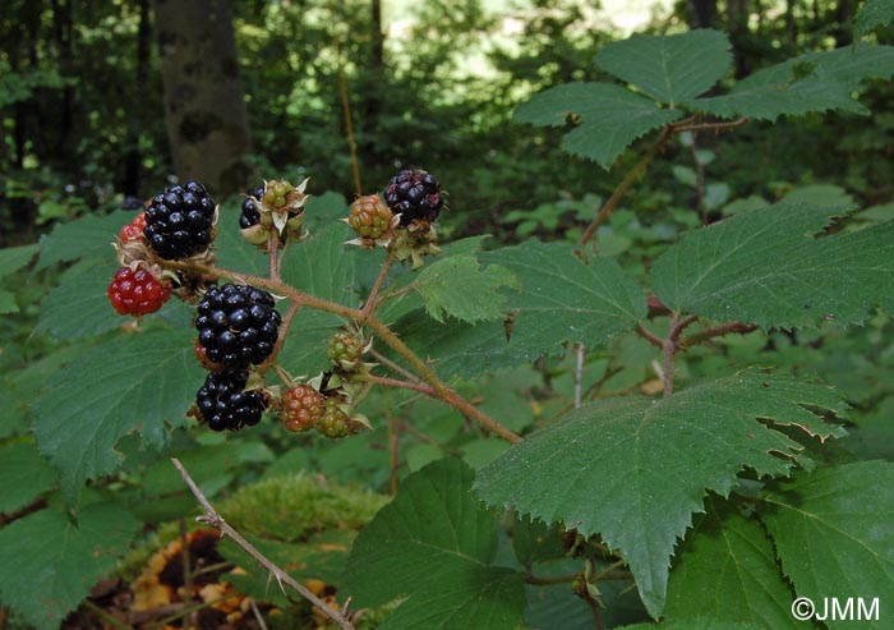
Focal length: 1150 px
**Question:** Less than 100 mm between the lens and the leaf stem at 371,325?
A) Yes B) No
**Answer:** B) No

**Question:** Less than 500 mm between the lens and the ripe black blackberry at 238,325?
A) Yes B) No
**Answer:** A) Yes

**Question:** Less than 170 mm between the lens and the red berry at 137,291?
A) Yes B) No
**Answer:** B) No

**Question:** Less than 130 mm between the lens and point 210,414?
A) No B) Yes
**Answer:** A) No

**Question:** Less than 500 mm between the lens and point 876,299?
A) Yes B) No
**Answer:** A) Yes

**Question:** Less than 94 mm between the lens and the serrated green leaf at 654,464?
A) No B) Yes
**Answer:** A) No

